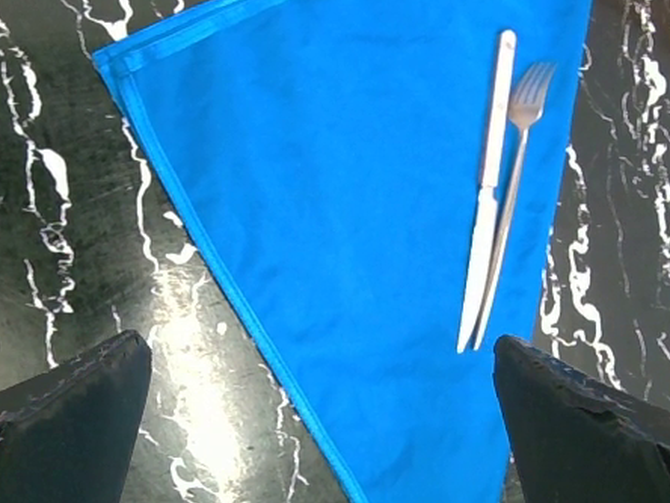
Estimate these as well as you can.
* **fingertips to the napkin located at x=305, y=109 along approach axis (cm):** 23
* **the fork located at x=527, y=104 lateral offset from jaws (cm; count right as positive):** 14
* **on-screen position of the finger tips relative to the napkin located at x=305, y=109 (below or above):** below
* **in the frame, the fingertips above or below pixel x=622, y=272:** below
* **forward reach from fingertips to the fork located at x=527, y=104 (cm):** 29
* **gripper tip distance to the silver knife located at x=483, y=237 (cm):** 30
